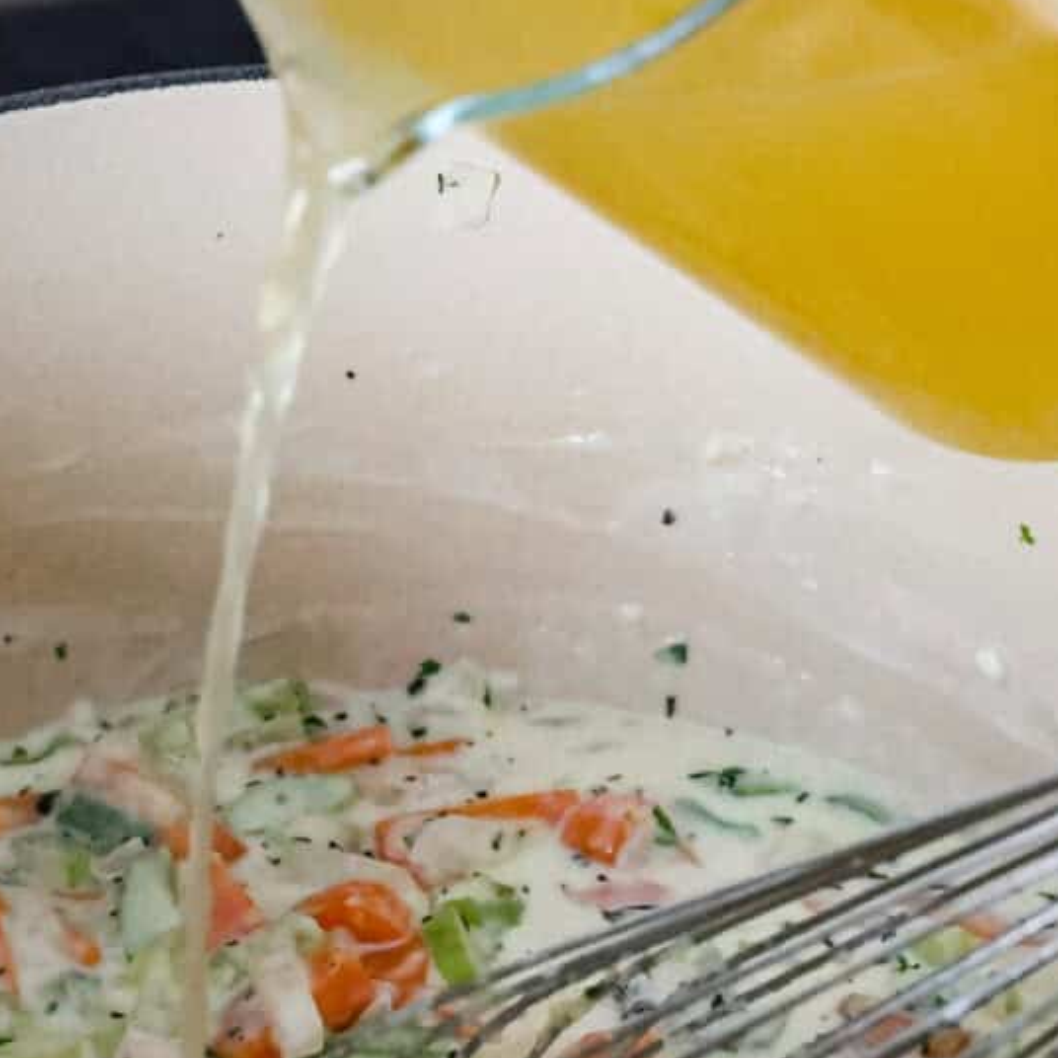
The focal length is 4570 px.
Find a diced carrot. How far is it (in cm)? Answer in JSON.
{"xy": [529, 808], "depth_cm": 58.4}
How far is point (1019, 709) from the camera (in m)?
0.570
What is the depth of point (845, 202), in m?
0.476
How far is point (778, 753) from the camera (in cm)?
59.5
